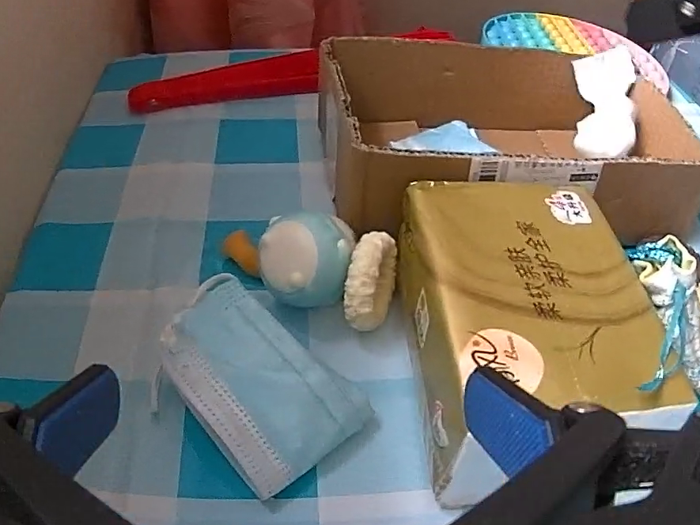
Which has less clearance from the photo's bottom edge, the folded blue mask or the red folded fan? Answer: The folded blue mask
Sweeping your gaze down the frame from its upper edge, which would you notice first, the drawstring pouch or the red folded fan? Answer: The red folded fan
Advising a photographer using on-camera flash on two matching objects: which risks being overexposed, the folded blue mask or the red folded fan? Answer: The folded blue mask
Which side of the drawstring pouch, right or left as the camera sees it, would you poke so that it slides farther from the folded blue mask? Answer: Left
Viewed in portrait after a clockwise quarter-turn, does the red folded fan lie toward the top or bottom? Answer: Top
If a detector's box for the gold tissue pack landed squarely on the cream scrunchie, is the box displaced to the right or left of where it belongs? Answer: Left
